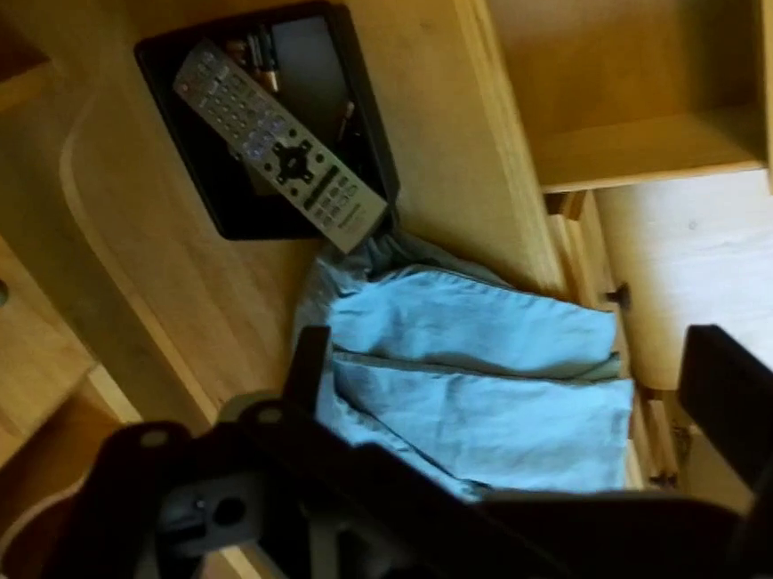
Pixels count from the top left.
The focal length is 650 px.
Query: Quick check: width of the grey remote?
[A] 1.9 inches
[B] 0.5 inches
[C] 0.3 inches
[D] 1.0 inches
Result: [A] 1.9 inches
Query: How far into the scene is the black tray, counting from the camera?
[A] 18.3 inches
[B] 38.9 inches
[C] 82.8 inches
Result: [A] 18.3 inches
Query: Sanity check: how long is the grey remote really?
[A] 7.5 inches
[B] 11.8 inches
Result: [A] 7.5 inches
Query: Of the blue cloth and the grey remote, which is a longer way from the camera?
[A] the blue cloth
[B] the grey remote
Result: [A] the blue cloth
